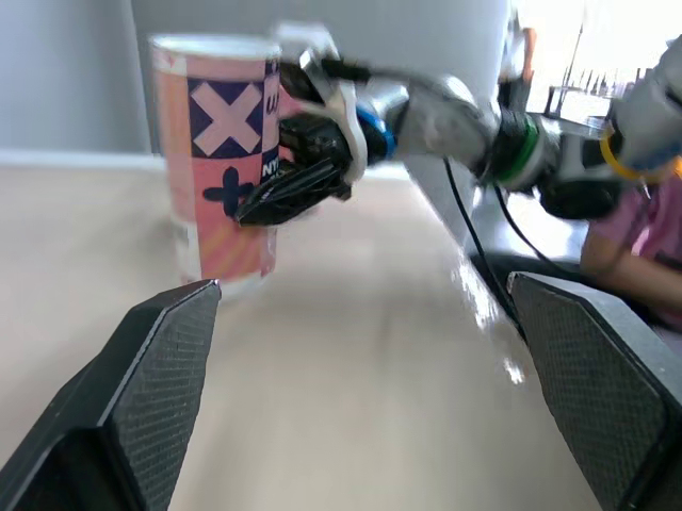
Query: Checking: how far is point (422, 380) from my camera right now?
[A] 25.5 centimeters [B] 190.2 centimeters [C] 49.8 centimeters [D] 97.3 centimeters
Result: A
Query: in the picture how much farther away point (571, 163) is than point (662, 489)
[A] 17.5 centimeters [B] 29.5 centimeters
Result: B
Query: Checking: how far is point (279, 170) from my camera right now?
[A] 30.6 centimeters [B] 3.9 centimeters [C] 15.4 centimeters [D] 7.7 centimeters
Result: A
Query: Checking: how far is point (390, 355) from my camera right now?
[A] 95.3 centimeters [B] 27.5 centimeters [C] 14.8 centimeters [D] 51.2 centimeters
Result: B
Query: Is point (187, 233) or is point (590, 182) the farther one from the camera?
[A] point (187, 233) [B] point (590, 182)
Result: B
